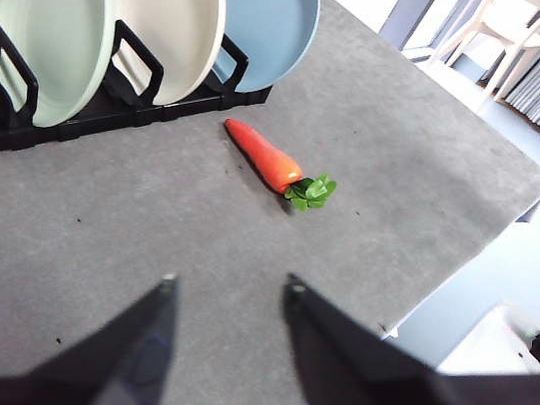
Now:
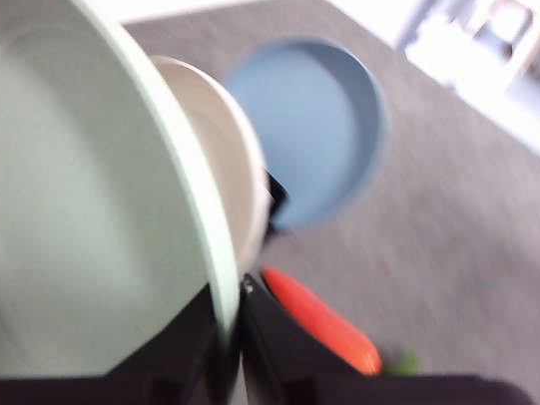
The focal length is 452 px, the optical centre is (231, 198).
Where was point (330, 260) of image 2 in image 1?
[278, 129]
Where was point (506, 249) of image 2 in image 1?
[421, 154]
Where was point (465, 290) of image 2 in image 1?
[380, 168]
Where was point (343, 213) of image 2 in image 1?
[294, 106]
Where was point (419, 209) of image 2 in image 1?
[356, 117]
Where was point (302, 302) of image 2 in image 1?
[250, 137]
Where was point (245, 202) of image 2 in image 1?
[210, 12]
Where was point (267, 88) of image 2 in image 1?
out of view
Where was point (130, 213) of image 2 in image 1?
out of view
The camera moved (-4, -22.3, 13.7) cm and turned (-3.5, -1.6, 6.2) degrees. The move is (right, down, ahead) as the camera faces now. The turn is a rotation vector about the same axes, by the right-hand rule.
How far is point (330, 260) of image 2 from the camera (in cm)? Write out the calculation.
In image 1: (278, 129)
Lens distortion: small
Without the rotation = (278, 129) rotated by (3.5, 1.6, -6.2) degrees = (282, 95)
Shift in y = 95 − 260 = -165 px
Pixels from centre = 95 − 198 = -103 px
Depth = (focal length × move down − pixels from centre × move ahead) ÷ shift = (452 × (-22.3) − (-103) × 13.7) ÷ (-165) = (-10079.6 − (-1411.1)) ÷ (-165) = -8668.5 ÷ (-165) = 52.5 cm
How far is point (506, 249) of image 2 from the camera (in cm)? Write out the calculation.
In image 1: (421, 154)
Lens distortion: small
Without the rotation = (421, 154) rotated by (3.5, 1.6, -6.2) degrees = (430, 104)
Shift in y = 104 − 249 = -145 px
Pixels from centre = 104 − 198 = -94 px
Depth = (focal length × move down − pixels from centre × move ahead) ÷ shift = (452 × (-22.3) − (-94) × 13.7) ÷ (-145) = (-10079.6 − (-1287.8)) ÷ (-145) = -8791.8 ÷ (-145) = 60.6 cm
